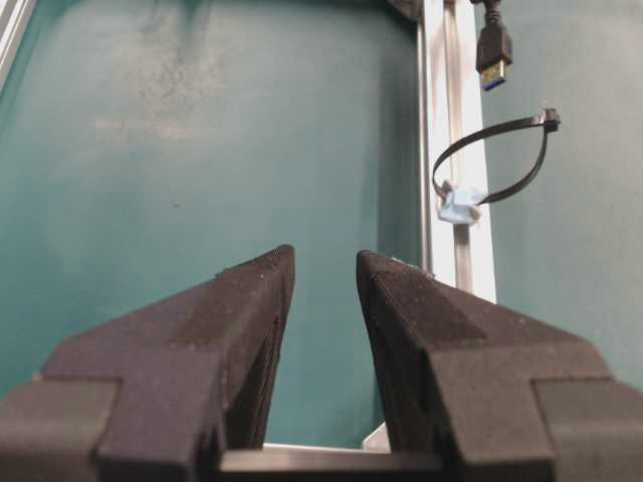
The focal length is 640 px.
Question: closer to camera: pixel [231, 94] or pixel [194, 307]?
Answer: pixel [194, 307]

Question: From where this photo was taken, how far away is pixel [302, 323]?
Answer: ~0.313 metres

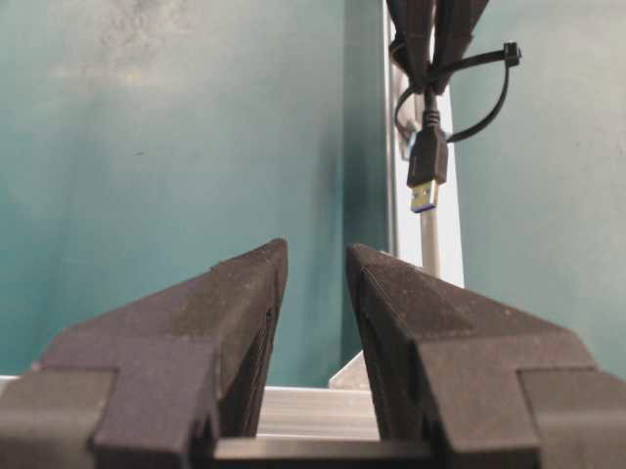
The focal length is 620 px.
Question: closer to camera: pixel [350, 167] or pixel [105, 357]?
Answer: pixel [105, 357]

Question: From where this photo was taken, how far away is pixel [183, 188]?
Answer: ~0.321 metres

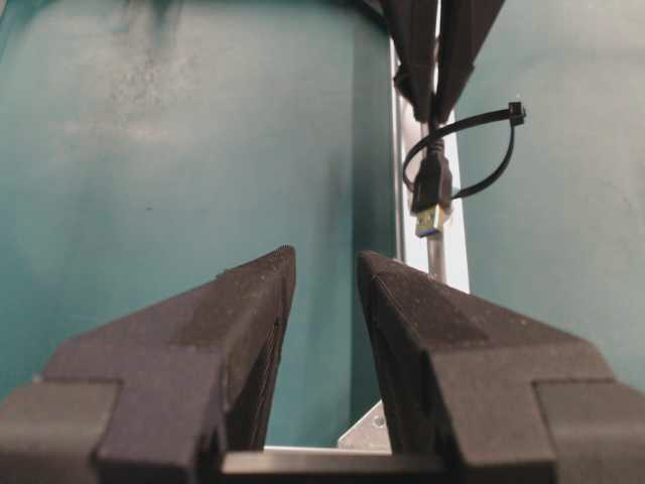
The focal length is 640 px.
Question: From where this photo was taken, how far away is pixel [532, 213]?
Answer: ~0.353 metres

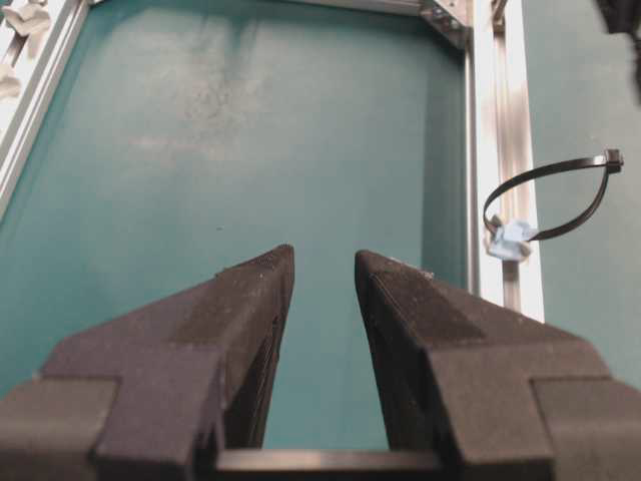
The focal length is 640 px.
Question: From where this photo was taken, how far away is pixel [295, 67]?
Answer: ~0.393 metres

